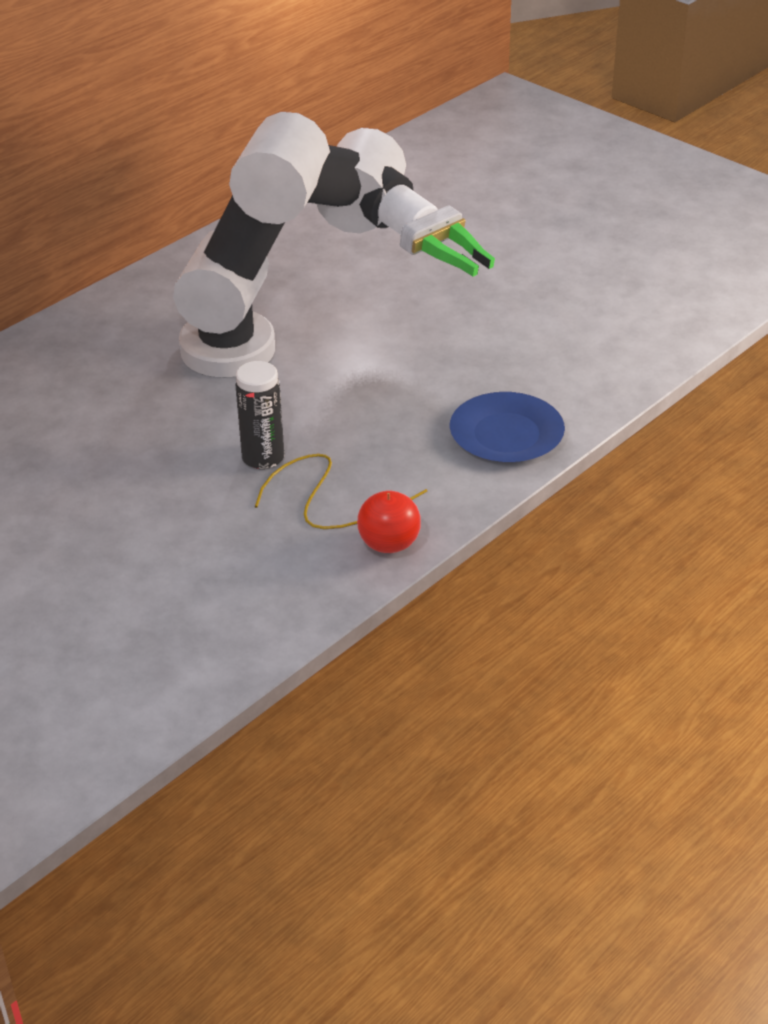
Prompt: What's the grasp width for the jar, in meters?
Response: Around 0.06 m

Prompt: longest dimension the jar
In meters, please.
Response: Around 0.16 m

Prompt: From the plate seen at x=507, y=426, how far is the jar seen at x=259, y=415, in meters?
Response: Around 0.37 m

